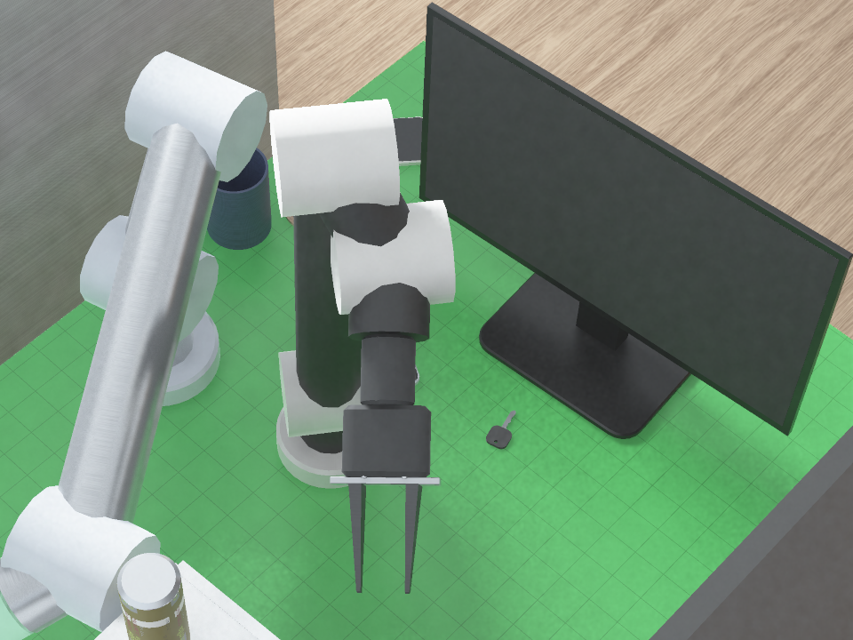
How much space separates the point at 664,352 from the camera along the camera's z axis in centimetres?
207.2

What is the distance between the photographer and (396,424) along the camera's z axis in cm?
159.4

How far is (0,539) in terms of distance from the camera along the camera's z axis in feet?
6.572

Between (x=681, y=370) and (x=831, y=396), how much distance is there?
0.558 ft

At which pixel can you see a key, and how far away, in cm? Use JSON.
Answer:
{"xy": [500, 434], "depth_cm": 209.3}

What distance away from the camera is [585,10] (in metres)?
3.604

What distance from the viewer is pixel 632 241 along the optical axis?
197.5 centimetres

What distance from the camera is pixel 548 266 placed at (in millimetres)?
2109

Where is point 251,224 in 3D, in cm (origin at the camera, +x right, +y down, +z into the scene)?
(-20.3, -11.0, 220.1)

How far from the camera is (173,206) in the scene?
6.143 feet

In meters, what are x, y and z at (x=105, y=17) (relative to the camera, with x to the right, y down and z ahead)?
(-0.405, -0.381, 2.398)

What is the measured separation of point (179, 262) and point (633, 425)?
0.552 meters

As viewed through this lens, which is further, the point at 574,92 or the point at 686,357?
the point at 686,357

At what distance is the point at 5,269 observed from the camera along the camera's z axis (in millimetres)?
2558

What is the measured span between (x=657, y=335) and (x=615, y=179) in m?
0.217

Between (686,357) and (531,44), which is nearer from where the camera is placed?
(686,357)

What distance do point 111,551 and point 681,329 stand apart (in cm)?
66.2

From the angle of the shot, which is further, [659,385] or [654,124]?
[654,124]
